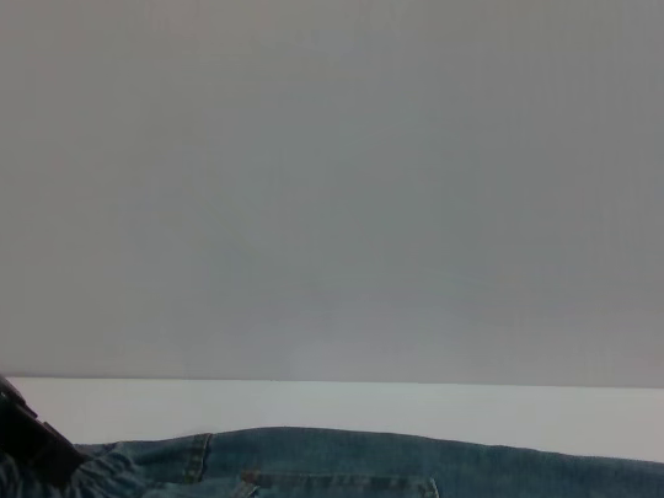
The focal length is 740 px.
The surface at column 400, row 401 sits five hundred twelve millimetres from the camera.
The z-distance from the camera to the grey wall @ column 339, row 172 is four hundred ninety-nine millimetres.
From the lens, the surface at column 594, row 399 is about four hundred seventy-one millimetres away.
